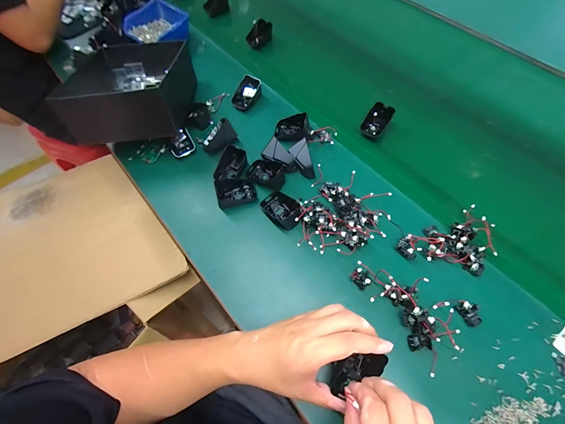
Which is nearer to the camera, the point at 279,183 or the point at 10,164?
the point at 279,183

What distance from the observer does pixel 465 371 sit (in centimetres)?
36.4

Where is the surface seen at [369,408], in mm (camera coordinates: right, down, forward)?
(82, 183, 258)

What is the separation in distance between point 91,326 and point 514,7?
1533 millimetres

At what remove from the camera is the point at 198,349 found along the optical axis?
0.339m

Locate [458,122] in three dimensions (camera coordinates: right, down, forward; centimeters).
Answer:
(35.7, -18.1, 55.9)

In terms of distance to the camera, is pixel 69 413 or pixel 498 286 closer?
pixel 69 413

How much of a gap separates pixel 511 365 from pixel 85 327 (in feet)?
3.057

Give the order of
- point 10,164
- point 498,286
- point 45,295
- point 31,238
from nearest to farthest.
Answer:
1. point 498,286
2. point 45,295
3. point 31,238
4. point 10,164

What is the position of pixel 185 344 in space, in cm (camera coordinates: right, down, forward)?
(-12.1, 16.6, 34.8)

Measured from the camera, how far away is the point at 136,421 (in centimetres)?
32.3

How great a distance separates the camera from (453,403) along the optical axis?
349 millimetres

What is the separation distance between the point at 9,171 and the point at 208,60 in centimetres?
121.9

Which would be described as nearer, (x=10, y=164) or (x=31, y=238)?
(x=31, y=238)

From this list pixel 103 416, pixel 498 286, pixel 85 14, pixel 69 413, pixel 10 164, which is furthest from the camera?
pixel 10 164

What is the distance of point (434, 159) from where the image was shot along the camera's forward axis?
1.738ft

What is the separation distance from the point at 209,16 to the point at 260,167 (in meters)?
0.523

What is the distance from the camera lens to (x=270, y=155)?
1.627ft

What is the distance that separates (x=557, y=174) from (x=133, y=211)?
837 millimetres

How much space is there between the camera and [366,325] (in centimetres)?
32.1

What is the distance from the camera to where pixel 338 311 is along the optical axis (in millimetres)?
334

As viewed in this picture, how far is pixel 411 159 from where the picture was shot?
0.532 metres

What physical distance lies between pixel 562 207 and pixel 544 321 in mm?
216
